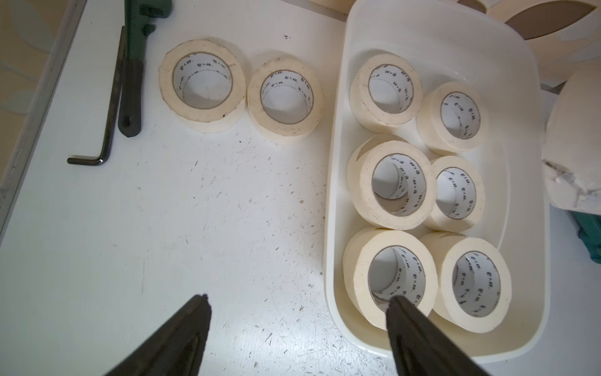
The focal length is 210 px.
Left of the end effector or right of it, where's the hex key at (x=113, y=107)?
The hex key at (x=113, y=107)? left.

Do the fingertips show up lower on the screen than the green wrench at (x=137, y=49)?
Yes.

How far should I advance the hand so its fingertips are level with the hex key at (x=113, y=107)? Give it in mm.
That'd be 254 millimetres.

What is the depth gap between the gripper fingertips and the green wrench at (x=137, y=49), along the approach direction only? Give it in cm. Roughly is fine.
Roughly 30 centimetres ahead of the tips.

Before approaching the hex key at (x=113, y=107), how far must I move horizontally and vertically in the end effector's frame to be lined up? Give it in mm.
To center the hex key at (x=113, y=107) on the tool axis, the gripper moves 266 millimetres to the left and 49 millimetres up.

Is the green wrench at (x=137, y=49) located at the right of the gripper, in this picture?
No

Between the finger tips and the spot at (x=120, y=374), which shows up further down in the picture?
In the picture, the spot at (x=120, y=374) appears further down.

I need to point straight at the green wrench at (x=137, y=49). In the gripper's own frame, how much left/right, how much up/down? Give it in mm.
Move 238 millimetres to the left and 119 millimetres up.

